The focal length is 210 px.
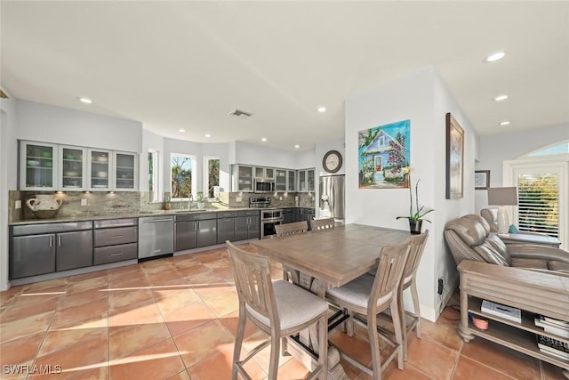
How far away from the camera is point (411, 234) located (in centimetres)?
213

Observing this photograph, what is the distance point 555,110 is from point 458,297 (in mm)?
3422

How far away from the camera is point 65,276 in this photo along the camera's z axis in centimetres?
321

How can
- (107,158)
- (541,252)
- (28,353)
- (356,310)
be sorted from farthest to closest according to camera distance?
(107,158)
(541,252)
(28,353)
(356,310)

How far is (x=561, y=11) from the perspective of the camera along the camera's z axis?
152cm

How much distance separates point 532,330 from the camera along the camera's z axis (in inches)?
60.2

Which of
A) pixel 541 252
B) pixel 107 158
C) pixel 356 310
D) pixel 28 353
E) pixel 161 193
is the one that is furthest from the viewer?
pixel 161 193

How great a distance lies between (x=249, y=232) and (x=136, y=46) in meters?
4.32

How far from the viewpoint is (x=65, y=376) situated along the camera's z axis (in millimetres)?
1492

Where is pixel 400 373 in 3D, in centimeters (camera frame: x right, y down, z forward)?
(84, 132, 152)

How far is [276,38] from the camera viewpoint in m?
1.79

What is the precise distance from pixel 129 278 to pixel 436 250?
13.4 ft

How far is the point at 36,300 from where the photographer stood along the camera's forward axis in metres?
2.52

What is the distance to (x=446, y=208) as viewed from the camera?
8.09ft

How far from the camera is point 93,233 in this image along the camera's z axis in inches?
134

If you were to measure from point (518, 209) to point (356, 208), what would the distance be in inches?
174

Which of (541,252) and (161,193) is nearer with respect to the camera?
(541,252)

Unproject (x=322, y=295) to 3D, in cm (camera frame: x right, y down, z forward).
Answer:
(27, 76, 150)

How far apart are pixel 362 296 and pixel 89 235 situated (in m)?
4.13

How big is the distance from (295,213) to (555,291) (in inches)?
211

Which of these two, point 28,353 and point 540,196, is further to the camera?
point 540,196

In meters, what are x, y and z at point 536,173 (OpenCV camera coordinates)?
(5.16, -0.35, 4.29)

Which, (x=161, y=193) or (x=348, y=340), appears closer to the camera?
(x=348, y=340)
